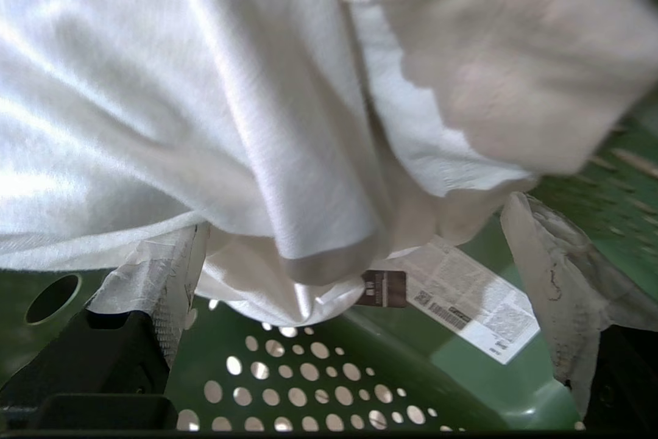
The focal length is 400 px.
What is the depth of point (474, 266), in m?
0.352
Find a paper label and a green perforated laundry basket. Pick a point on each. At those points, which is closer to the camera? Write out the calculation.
Paper label: at (470, 298), depth ~ 36.1 cm
Green perforated laundry basket: at (298, 390), depth ~ 31.4 cm
Depths: 31.4 < 36.1
Closer: green perforated laundry basket
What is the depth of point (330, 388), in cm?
33.0
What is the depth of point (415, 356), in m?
0.381
